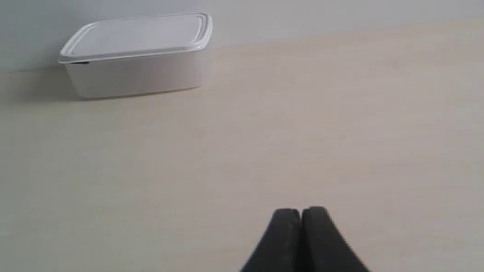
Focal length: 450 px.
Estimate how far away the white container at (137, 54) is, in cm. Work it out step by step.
Real size ≈ 17.6 cm
Edge pixels: (60, 63), (206, 50)
Size in pixels = √((206 − 60)² + (63 − 50)²) = 147 px
Depth = focal length × real size / size in pixels = 450 × 17.6 / 147 = 53.9 cm
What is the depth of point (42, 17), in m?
0.637
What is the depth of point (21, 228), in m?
0.395
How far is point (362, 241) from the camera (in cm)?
35.8
